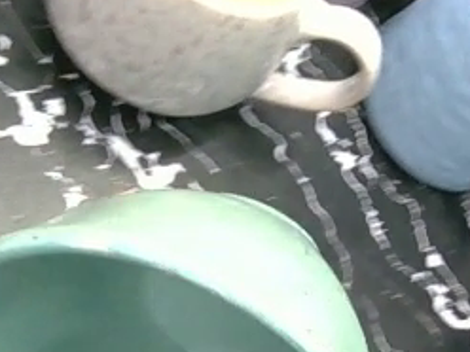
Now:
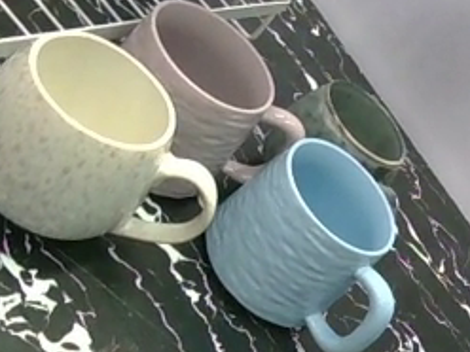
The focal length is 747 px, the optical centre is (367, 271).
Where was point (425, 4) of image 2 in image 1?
out of view
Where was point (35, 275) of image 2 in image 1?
[156, 160]
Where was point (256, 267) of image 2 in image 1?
[427, 129]
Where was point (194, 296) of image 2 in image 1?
[347, 160]
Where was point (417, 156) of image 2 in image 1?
out of view
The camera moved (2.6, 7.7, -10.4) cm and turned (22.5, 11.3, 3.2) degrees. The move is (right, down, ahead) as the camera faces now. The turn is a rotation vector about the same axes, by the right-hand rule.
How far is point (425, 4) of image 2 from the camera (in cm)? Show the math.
Same point in image 1: out of view, so can't triangulate
Depth by eye ≈ 79.1 cm
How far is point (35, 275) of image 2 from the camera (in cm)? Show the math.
Same point in image 1: (156, 160)
Lens distortion: small
Without the rotation = (156, 160) rotated by (-22.5, -11.3, -3.2) degrees = (-22, 480)
Shift in y = 480 - 275 = 205 px
Pixels from centre = 480 - 271 = 209 px
Depth = (focal length * move down - pixels from centre * move ahead) / shift = (747 * 7.7 - 209 * (-10.4)) / 205 = (5751.9 - (-2173.6)) / 205 = 7925.5 / 205 = 38.7 cm
